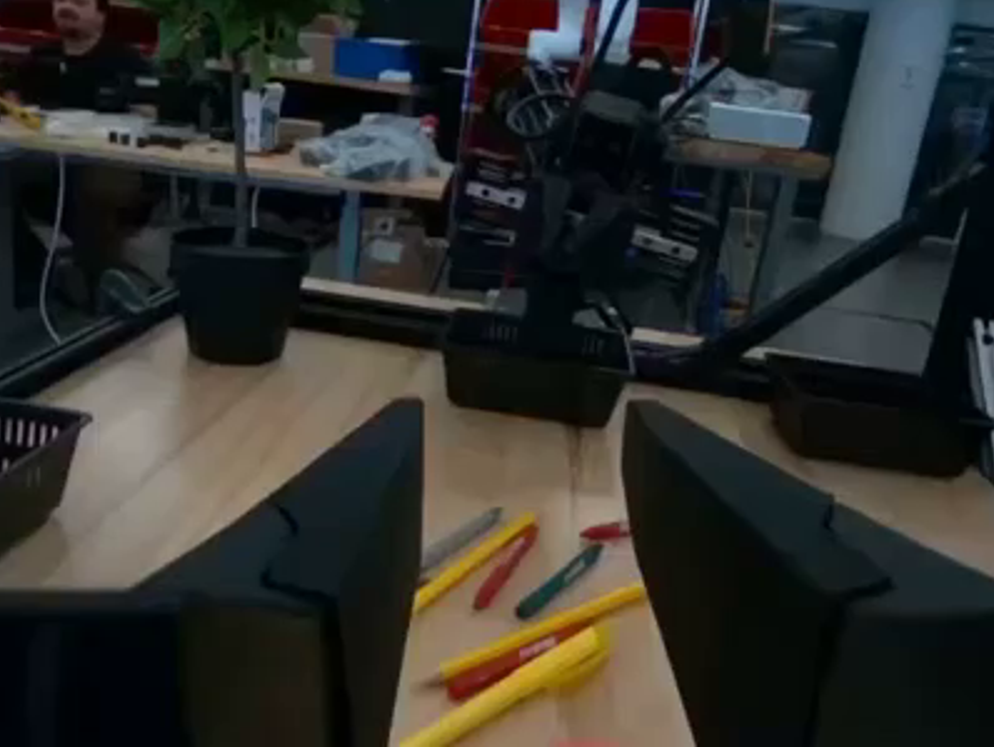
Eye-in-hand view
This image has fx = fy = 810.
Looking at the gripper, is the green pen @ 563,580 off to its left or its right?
Right
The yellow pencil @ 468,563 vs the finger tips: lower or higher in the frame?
Lower
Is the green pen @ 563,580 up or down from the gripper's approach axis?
Down
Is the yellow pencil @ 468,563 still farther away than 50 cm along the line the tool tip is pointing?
No
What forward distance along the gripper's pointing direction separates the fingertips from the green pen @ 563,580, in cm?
26.3 cm
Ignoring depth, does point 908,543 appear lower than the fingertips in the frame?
Yes
